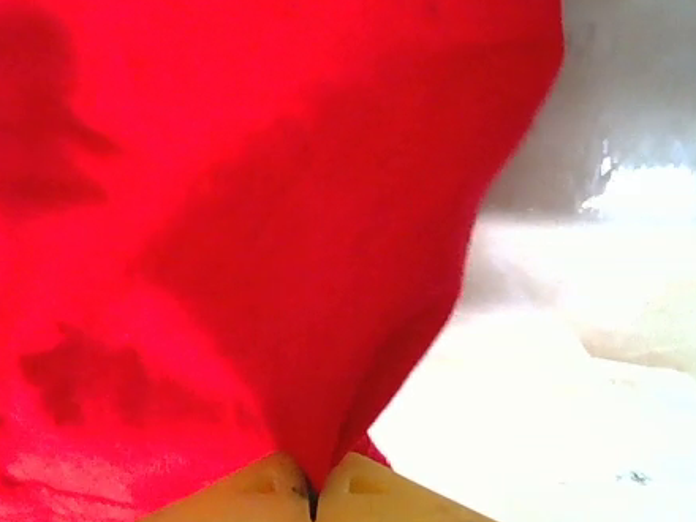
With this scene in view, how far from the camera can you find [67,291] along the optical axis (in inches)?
5.66

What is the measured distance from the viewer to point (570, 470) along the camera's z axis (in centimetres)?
14.8

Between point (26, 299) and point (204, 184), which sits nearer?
point (204, 184)

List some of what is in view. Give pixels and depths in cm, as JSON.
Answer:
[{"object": "red fabric", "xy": [201, 151], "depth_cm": 12.2}]

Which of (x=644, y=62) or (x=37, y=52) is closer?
(x=644, y=62)

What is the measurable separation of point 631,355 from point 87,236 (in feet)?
0.39

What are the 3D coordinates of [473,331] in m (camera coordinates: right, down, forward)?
(0.027, 0.015, 0.135)

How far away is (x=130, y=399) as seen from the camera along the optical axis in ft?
0.49

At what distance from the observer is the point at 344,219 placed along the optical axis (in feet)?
0.39

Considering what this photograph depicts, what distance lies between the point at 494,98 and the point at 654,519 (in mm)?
108

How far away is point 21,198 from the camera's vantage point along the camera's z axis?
13.6 cm

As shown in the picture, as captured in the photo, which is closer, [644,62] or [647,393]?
[644,62]

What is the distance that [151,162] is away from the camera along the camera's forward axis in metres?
0.13

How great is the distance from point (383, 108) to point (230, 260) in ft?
0.15

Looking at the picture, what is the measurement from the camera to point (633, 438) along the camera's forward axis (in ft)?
0.45

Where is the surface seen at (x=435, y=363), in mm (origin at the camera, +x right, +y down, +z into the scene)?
(20, 23, 144)

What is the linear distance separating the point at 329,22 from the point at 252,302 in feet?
0.19

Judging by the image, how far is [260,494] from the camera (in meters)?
0.08
